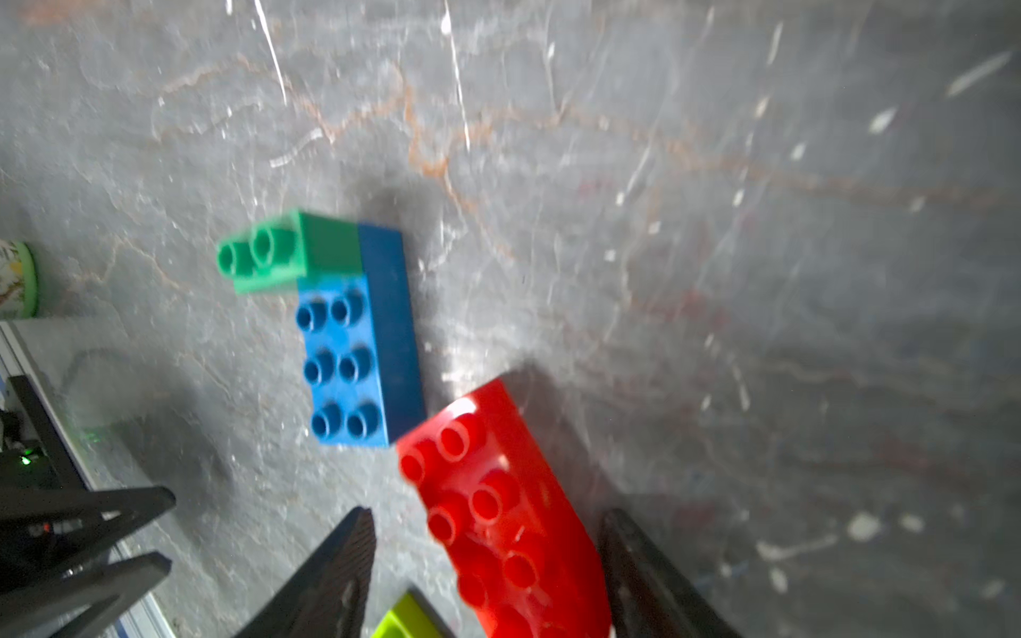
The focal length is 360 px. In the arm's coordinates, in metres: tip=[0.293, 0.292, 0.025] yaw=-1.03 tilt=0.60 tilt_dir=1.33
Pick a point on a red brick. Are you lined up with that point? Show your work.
Red brick: pixel (498, 509)
Going straight down, the gripper lands at: (495, 523)
Gap right in the picture ≈ 0.005 m
Gap up in the picture ≈ 0.008 m
Picture right, in the arm's axes = (cos(yaw), sin(yaw)) = (cos(-1.03), sin(-1.03)) = (0.515, -0.857)
Picture up, in the arm's axes = (-sin(yaw), cos(yaw)) = (0.857, 0.515)
Move = gap right × picture right + gap up × picture up = 0.005 × (0.515, -0.857) + 0.008 × (0.857, 0.515) = (0.009, 0.000) m
Goal = tip + move = (0.293, 0.292) + (0.009, 0.000) = (0.302, 0.292) m
Length of the move = √(0.009² + 0.000²) = 0.009 m
Lined up (within 0.02 m)? 0.009 < 0.02, so yes
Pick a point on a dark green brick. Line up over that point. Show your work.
Dark green brick: pixel (281, 252)
Going straight down, the gripper lands at: (495, 523)
Gap right in the picture ≈ -0.047 m
Gap up in the picture ≈ 0.066 m
Picture right, in the arm's axes = (cos(yaw), sin(yaw)) = (cos(-1.03), sin(-1.03)) = (0.515, -0.857)
Picture up, in the arm's axes = (-sin(yaw), cos(yaw)) = (0.857, 0.515)
Move = gap right × picture right + gap up × picture up = -0.047 × (0.515, -0.857) + 0.066 × (0.857, 0.515) = (0.032, 0.074) m
Goal = tip + move = (0.293, 0.292) + (0.032, 0.074) = (0.325, 0.366) m
Length of the move = √(0.032² + 0.074²) = 0.081 m
Lined up already (within 0.02 m)? 0.081 ≥ 0.02, so no
